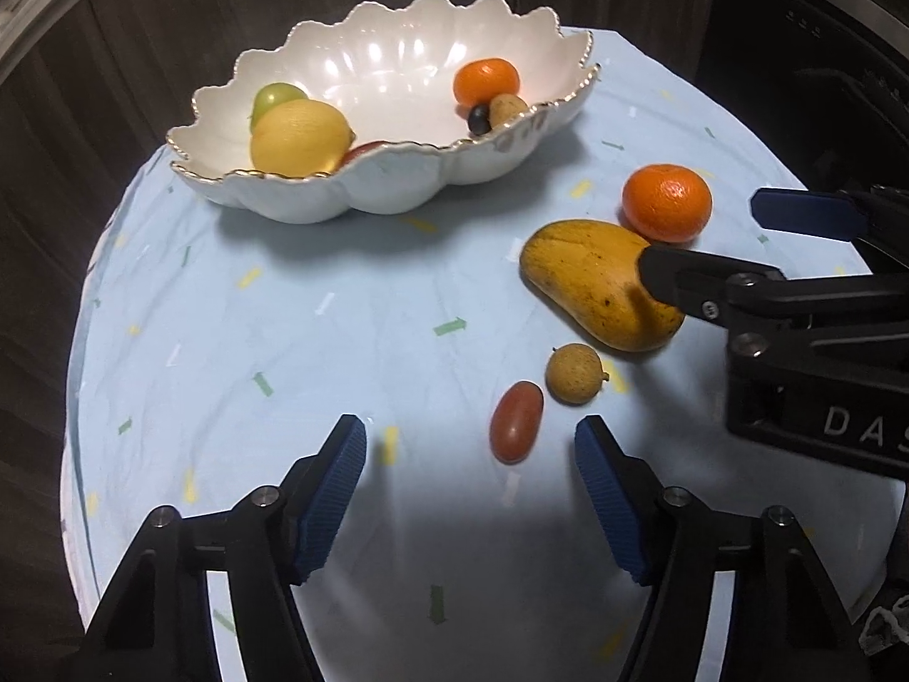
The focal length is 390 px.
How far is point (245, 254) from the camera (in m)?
0.19
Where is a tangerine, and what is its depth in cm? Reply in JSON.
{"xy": [667, 200], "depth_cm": 15.8}
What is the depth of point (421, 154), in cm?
13.3
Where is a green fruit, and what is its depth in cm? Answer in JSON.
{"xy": [271, 96], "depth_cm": 20.5}
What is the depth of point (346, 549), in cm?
12.0
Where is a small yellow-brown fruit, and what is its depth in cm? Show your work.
Pixel: (573, 375)
Edge pixels: (548, 387), (600, 361)
Span in pixels = sqrt((600 - 548)^2 + (387 - 361)^2) = 58 px
True span: about 2.2 cm
Depth = focal length * true span / span in pixels = 390 * 2.2 / 58 = 14.8 cm
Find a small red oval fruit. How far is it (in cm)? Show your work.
Pixel: (517, 415)
Edge pixels: (502, 461), (529, 381)
Span in pixels = sqrt((529 - 502)^2 + (461 - 381)^2) = 84 px
True span: about 3.1 cm
Depth = focal length * true span / span in pixels = 390 * 3.1 / 84 = 14.4 cm
